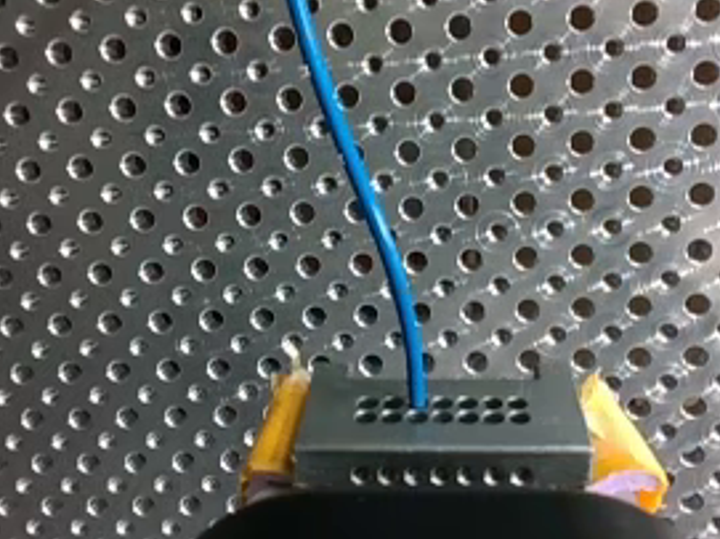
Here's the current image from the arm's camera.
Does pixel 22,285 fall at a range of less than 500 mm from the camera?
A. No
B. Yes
B.
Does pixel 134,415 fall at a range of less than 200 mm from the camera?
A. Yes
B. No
B.
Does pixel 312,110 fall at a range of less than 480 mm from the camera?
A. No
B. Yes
B.
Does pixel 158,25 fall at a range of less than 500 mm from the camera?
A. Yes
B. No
A.
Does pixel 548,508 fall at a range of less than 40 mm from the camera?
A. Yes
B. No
B.
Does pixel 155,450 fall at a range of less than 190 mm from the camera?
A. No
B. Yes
A.
